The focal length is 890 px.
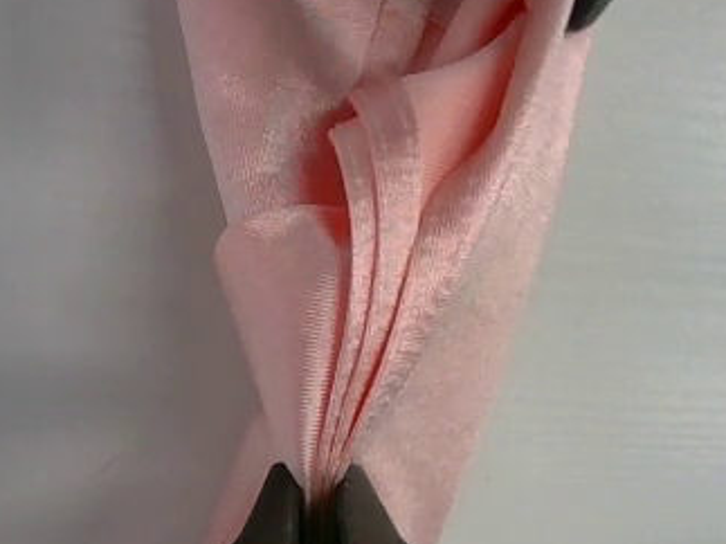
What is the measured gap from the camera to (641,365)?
220mm

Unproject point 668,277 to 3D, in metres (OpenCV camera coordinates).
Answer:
(0.074, 0.002, 0.216)

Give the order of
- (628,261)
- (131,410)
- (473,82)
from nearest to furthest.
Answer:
1. (473,82)
2. (131,410)
3. (628,261)

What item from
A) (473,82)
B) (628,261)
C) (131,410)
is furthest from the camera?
(628,261)

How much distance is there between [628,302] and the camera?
21.5cm

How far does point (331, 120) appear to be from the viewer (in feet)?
0.550

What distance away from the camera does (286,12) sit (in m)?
0.169

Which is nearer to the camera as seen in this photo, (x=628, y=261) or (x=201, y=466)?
(x=201, y=466)

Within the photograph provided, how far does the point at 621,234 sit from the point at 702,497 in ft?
0.261

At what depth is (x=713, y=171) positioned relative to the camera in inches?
8.43

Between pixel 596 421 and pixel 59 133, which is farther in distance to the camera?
pixel 596 421

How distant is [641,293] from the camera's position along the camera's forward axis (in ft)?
0.706

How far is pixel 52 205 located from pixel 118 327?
0.027 metres

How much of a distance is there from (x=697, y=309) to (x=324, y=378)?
0.122 m

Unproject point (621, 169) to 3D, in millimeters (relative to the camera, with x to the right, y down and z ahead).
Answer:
(59, -23, 207)

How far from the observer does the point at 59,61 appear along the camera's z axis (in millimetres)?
168

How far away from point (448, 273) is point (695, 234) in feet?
0.305

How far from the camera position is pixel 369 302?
0.143m

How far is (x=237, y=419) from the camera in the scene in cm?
19.2

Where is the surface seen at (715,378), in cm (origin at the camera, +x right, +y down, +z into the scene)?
(9.1, 2.8, 22.7)

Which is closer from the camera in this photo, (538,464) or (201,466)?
(201,466)

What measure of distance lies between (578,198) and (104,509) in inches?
4.98

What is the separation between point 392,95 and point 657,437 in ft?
0.400
